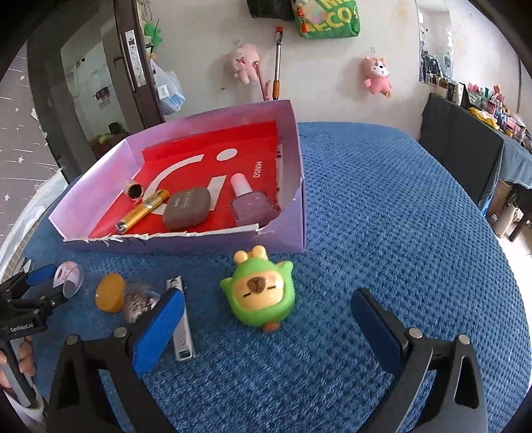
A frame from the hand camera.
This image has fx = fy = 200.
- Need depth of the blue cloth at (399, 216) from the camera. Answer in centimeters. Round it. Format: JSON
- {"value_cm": 17}
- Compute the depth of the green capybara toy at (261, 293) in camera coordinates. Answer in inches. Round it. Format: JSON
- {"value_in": 4}
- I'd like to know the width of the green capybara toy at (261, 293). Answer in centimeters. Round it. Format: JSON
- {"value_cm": 4}
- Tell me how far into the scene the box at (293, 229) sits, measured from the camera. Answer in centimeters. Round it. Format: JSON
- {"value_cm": 14}
